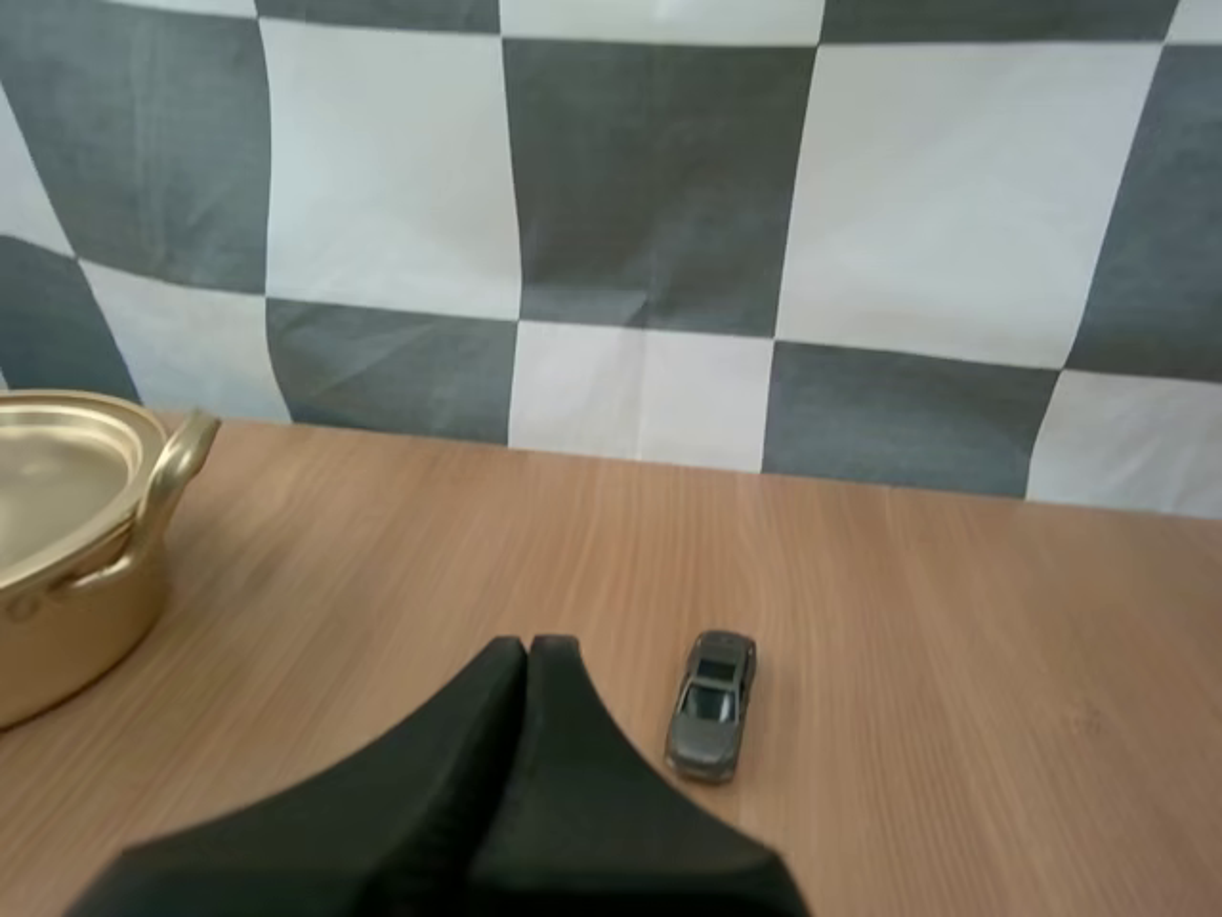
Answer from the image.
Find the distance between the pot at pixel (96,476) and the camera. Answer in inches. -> Maybe 11.8in.
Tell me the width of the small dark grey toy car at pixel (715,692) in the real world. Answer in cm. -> Around 2.5cm across.
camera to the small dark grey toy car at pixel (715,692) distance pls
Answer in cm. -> I'd say 27.2cm.
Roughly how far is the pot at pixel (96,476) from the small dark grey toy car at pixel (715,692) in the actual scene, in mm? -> My estimate is 262mm.
